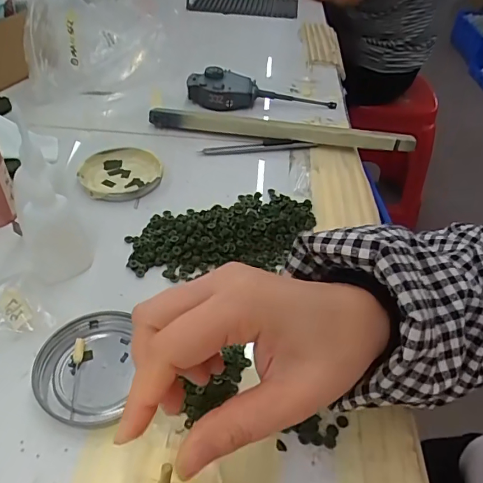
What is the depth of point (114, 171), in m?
0.440
